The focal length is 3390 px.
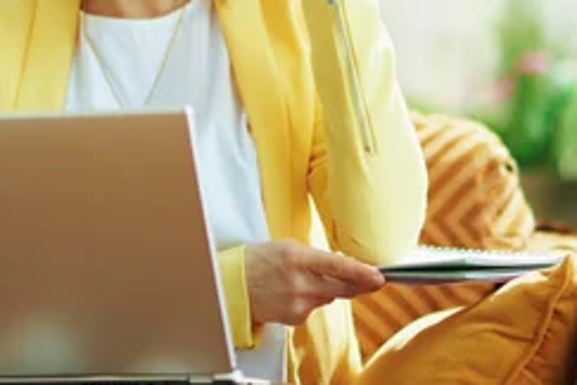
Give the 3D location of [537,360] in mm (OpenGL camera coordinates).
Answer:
(236, -159, -3233)

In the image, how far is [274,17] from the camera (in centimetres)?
352

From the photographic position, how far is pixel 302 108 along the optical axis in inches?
136

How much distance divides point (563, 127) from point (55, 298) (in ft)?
12.2

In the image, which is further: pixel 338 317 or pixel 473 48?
pixel 473 48

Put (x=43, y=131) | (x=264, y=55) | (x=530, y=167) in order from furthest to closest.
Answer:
(x=530, y=167) → (x=264, y=55) → (x=43, y=131)

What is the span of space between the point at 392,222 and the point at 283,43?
12.4 inches

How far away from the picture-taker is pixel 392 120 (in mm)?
3283

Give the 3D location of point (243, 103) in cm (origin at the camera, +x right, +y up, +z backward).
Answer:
(-5, 9, -349)

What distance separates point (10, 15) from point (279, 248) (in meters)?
0.55

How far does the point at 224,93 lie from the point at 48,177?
26.8 inches

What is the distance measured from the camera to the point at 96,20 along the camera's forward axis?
3.58 m

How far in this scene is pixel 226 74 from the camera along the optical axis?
3509mm

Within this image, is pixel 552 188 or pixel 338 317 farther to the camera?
pixel 552 188

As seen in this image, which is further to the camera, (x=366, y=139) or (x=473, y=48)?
(x=473, y=48)

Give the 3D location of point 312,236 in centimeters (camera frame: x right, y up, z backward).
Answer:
(2, -5, -353)

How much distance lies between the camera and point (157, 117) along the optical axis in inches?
108

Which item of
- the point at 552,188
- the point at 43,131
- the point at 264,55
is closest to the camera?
the point at 43,131

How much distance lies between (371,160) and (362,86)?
0.23 feet

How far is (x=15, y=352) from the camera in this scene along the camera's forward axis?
301 cm

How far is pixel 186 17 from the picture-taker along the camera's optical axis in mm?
3566

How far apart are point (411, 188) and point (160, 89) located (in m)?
0.35

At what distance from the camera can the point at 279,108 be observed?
3.44 metres
